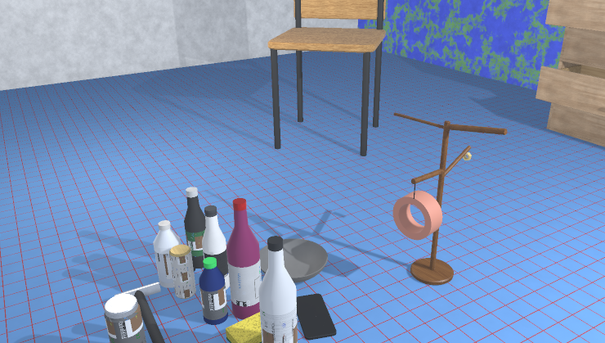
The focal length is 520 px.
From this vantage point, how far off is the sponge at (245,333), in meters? 1.147 meters
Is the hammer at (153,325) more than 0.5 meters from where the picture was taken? Yep
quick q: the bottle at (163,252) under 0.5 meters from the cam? Nope
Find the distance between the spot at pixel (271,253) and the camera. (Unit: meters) 0.993 meters
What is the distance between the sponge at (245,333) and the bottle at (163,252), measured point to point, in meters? 0.323 meters
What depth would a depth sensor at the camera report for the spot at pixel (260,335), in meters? 1.147 meters
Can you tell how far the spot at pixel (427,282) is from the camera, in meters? 1.347 meters
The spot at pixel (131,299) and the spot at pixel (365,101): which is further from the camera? The spot at pixel (365,101)
